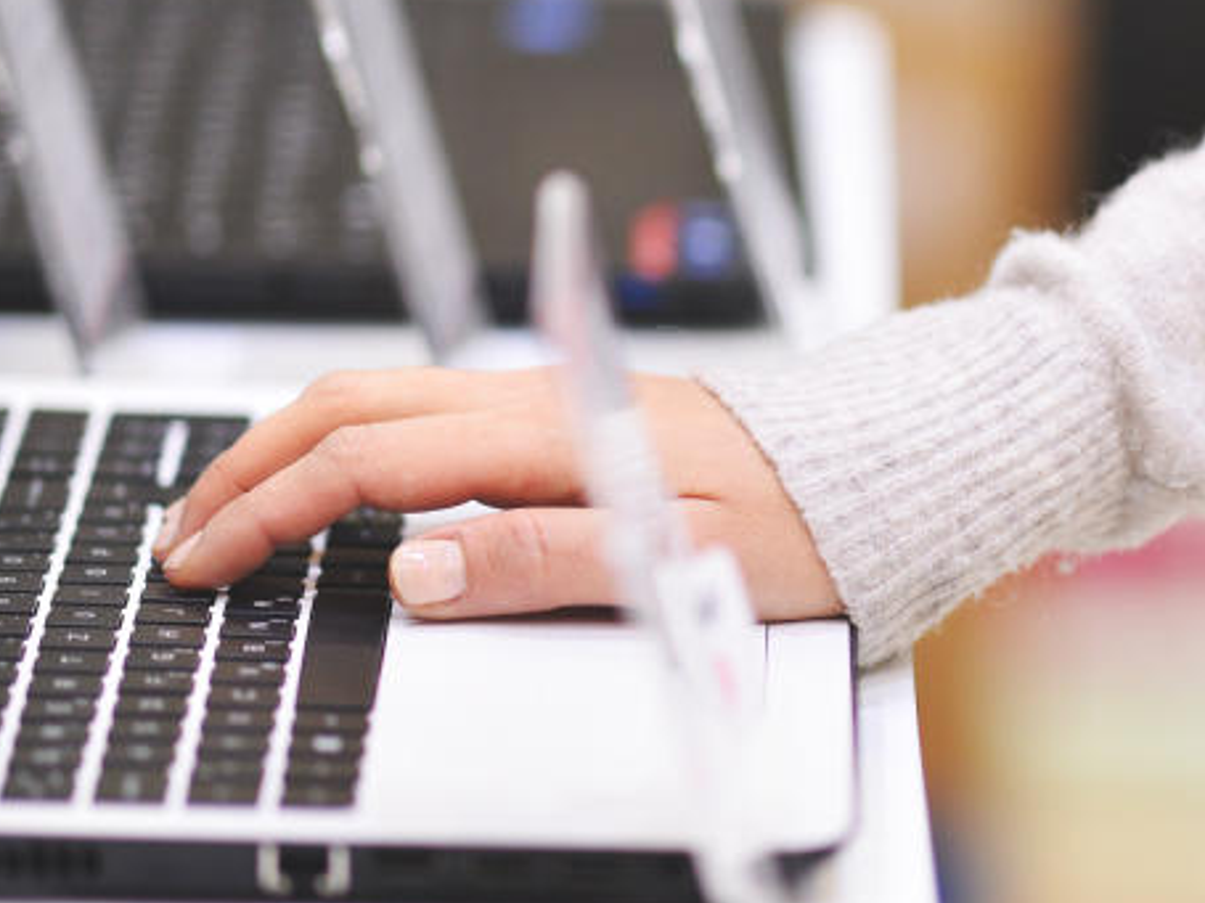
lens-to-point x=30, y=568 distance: 0.984 m
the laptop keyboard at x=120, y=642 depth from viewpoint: 0.963 m
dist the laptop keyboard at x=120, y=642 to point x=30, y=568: 0.035 m
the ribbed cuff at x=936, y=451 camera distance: 0.996 m
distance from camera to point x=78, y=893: 0.928 m
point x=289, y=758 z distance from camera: 0.933 m
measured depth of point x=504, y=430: 0.980 m
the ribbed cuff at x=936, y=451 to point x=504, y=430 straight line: 0.094 m
